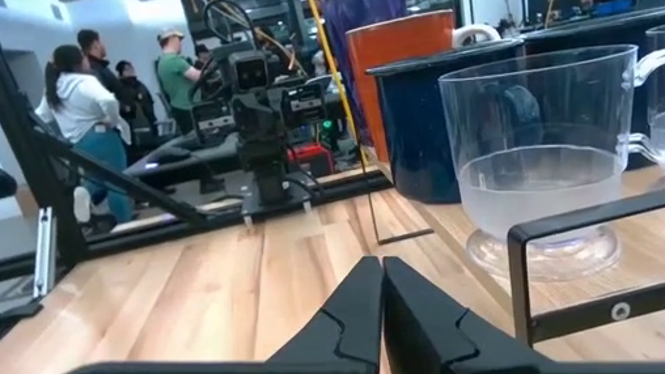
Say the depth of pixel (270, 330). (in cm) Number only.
43.8
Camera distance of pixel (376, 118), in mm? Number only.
380
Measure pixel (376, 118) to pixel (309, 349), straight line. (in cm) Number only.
33.3
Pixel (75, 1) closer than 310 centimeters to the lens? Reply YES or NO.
NO.
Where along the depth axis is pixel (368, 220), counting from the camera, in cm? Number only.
66.5
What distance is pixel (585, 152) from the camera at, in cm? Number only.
15.7
